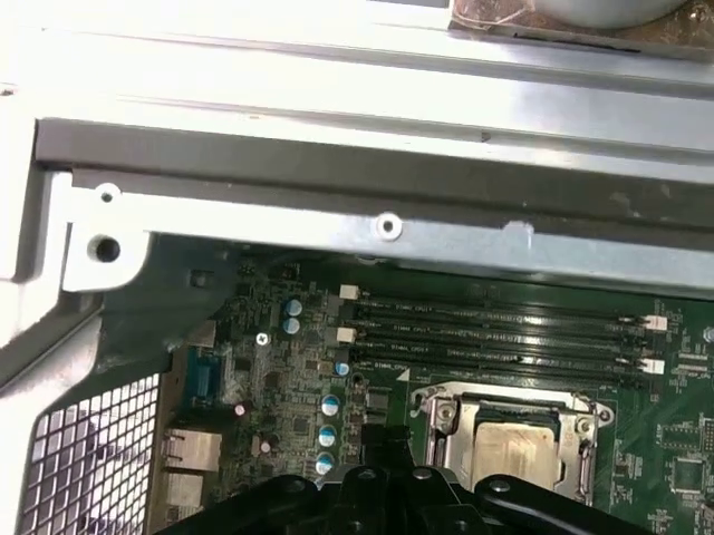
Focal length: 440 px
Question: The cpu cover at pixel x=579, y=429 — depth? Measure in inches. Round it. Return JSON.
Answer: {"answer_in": 8}

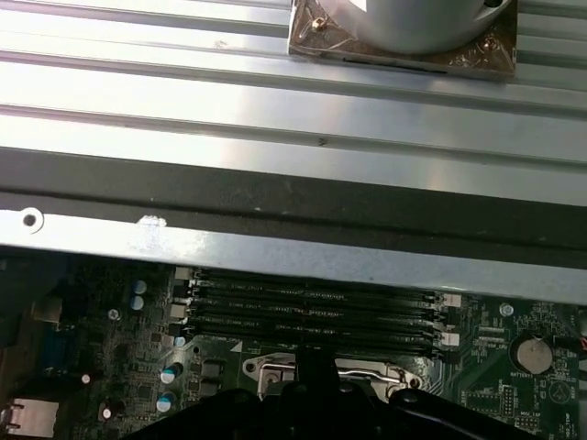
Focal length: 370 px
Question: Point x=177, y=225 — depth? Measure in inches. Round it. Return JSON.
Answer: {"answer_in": 3}

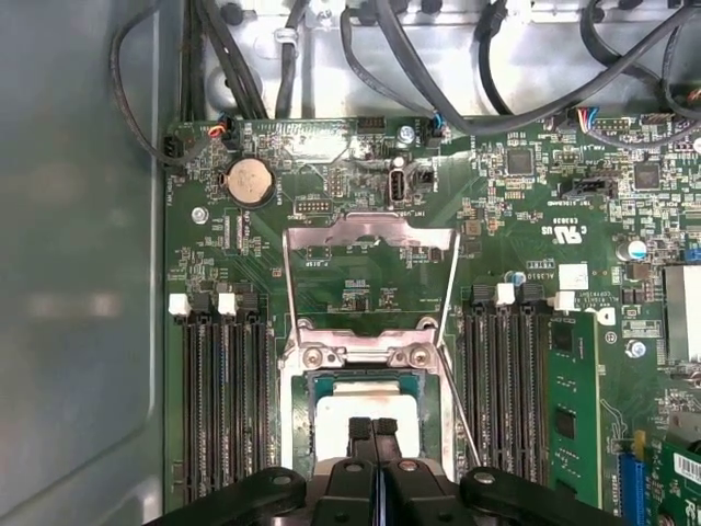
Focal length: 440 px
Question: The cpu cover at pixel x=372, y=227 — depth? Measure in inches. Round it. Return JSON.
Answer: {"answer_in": 7}

